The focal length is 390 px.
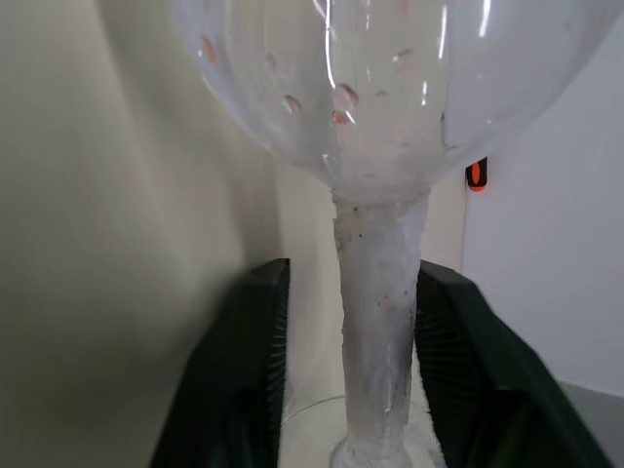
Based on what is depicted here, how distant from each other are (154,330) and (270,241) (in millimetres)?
38

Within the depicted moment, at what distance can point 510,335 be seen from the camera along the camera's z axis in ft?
0.205

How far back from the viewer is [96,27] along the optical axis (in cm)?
6.0

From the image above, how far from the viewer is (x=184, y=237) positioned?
0.249ft

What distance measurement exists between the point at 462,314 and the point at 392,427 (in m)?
0.046

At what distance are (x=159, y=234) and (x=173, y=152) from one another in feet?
0.051

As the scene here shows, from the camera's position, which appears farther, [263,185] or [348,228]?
[263,185]

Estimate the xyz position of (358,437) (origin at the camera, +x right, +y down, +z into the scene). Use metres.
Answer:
(0.012, 0.051, 0.096)

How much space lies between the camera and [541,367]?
2.37 inches

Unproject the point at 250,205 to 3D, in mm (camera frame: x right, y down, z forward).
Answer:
(-14, -7, 92)

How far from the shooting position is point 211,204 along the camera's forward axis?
3.17 inches

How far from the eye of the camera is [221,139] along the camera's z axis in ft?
0.266

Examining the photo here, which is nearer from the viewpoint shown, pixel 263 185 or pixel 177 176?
pixel 177 176

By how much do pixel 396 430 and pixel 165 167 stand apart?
3.33 inches

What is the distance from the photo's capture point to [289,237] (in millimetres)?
107

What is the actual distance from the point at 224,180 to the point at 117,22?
34mm

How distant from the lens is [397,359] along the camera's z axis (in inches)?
3.18

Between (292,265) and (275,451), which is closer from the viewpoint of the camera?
(275,451)

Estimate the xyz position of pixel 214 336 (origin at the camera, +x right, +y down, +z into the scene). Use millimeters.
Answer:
(-16, 18, 66)

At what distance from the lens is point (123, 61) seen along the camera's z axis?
0.063 metres
